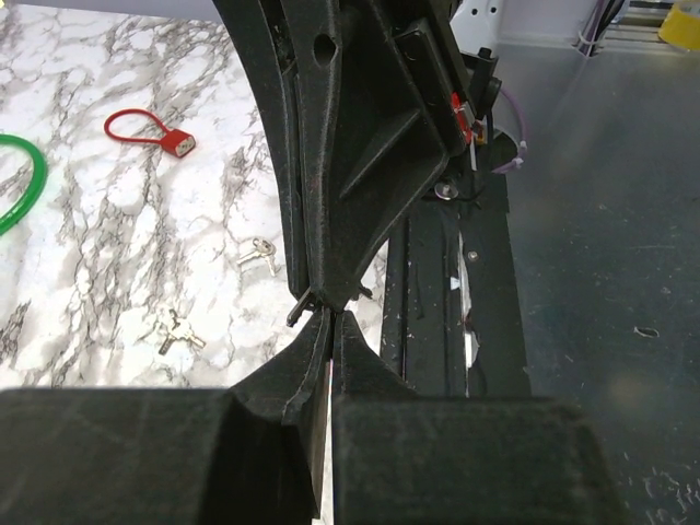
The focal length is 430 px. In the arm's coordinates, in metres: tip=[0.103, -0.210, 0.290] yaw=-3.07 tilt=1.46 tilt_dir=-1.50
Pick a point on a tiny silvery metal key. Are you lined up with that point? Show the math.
Tiny silvery metal key: at (264, 251)
Going straight down, the gripper lands at: (334, 321)
Gap right in the image ≈ -0.091 m
Gap up in the image ≈ 0.221 m
Image right, in the arm's axes = (cos(yaw), sin(yaw)) = (cos(-3.07), sin(-3.07)) = (-0.997, -0.072)
Image up, in the arm's axes = (-sin(yaw), cos(yaw)) = (0.072, -0.997)
Move = gap right * image right + gap up * image up = -0.091 * (-0.997, -0.072) + 0.221 * (0.072, -0.997) = (0.107, -0.214) m
Goal = tip + move = (0.103, -0.210) + (0.107, -0.214) = (0.210, -0.424) m
Length of the move = sqrt(0.107^2 + (-0.214)^2) = 0.239 m
Lined up (within 0.02 m)? 0.239 >= 0.02, so no
